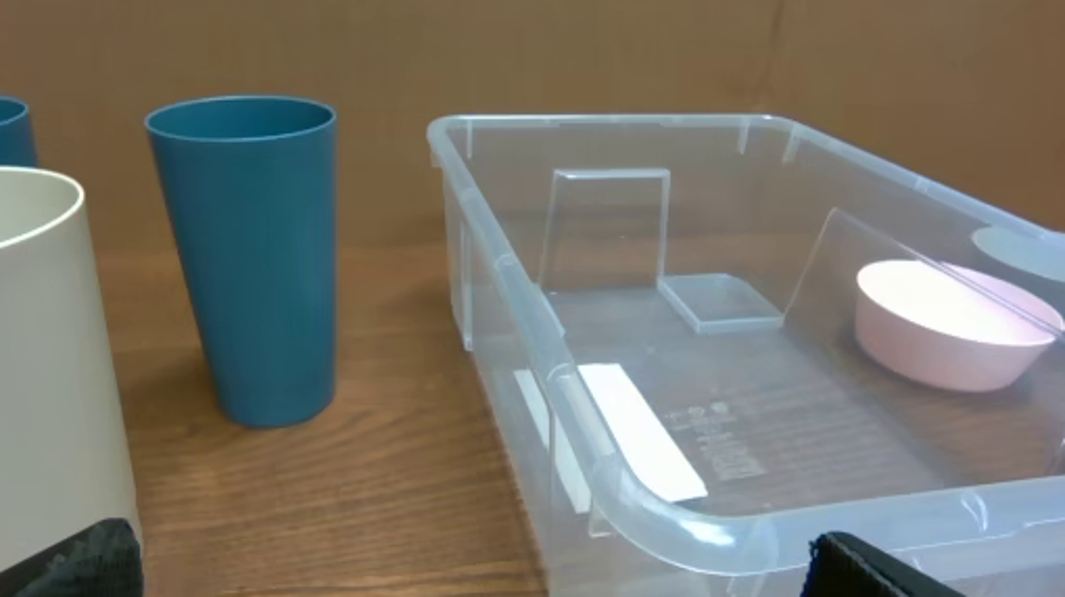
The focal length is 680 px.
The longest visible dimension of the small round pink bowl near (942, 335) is 11 cm.
